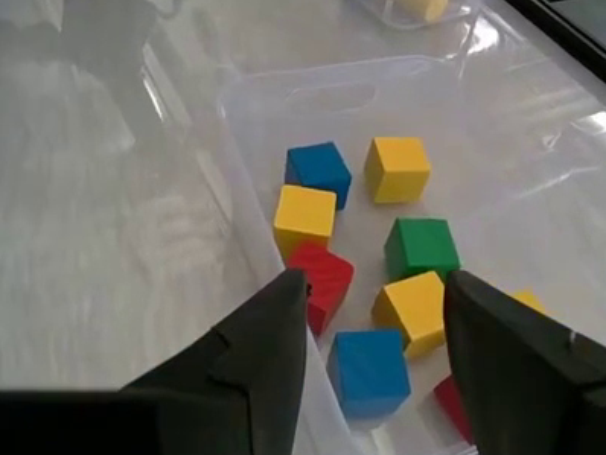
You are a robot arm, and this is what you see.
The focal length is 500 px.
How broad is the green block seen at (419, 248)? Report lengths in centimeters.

3.7 centimeters

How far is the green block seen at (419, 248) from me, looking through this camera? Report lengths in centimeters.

25.6 centimeters

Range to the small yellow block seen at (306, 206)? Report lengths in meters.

0.263 meters

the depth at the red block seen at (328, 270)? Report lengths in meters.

0.239 meters

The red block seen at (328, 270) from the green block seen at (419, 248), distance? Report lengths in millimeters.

51 millimeters

